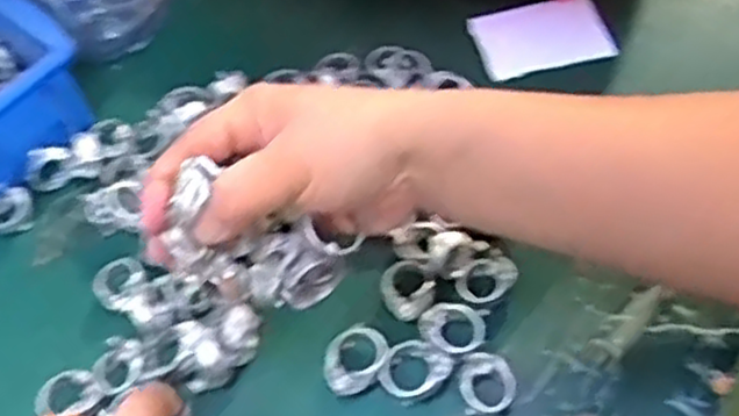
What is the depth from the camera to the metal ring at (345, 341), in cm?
41.6
